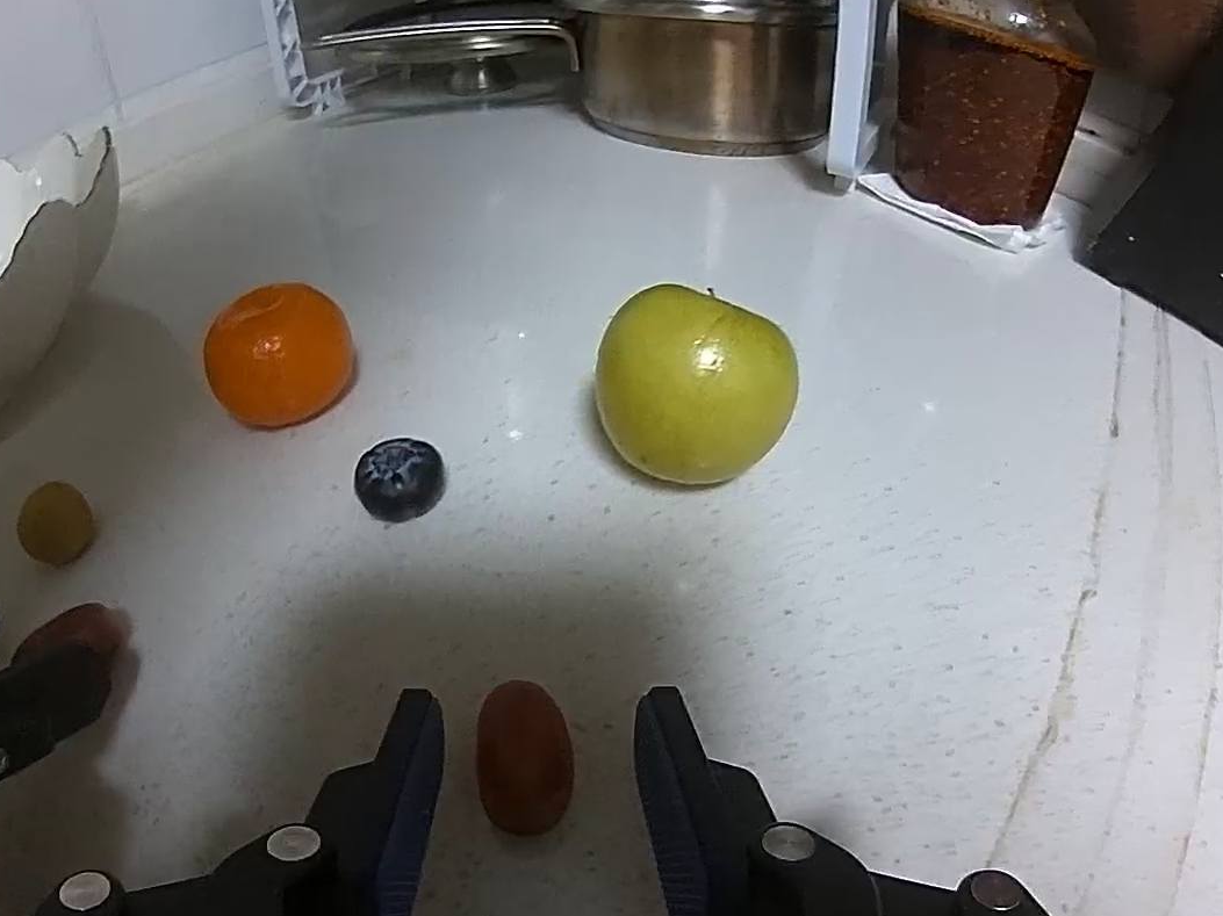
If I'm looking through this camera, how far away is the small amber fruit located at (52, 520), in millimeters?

162 millimeters

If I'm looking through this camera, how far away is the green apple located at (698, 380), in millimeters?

145 millimeters

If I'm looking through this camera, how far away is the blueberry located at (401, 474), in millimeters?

166 millimeters

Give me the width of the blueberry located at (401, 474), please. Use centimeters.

2.2 centimeters

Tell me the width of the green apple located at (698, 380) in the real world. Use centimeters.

4.5 centimeters

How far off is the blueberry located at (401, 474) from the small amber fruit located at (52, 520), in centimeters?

10.0 centimeters

